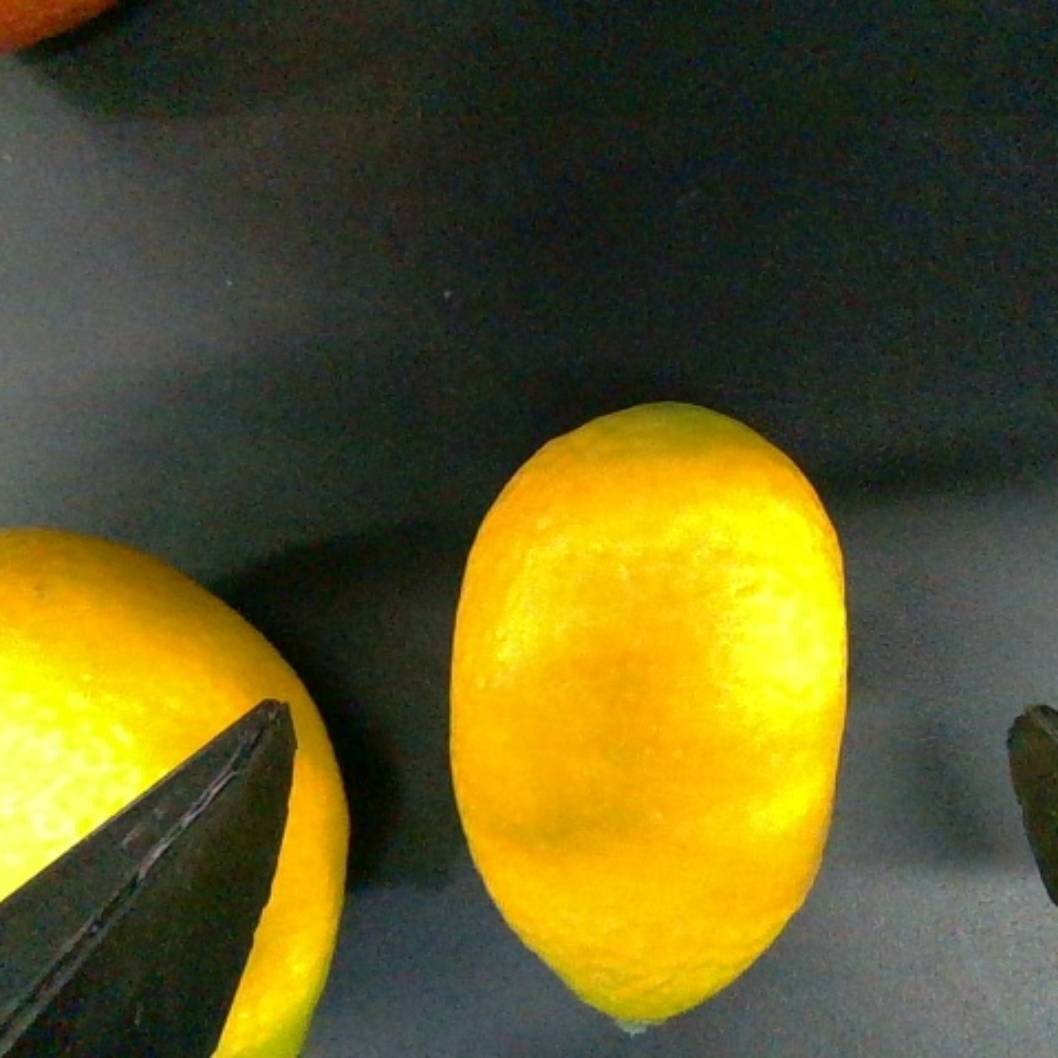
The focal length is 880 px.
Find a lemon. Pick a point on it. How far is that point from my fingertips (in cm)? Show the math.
Where the fingertips would meet: pixel (641, 736), depth ≈ 10.0 cm
Lemon: pixel (649, 666), depth ≈ 10.1 cm
Forward = object depth − fingertip depth = 10.1 − 10.0 = 0.1 cm
Right of the fingertips ≈ 0.1 cm
Down from the fingertips ≈ -0.8 cm
Distance = √(forward² + right² + down²) = √(0.1² + 0.1² + (-0.8)²) = 0.8 cm
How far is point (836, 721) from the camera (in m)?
0.107
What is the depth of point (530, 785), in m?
0.106
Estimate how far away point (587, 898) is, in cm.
10.5
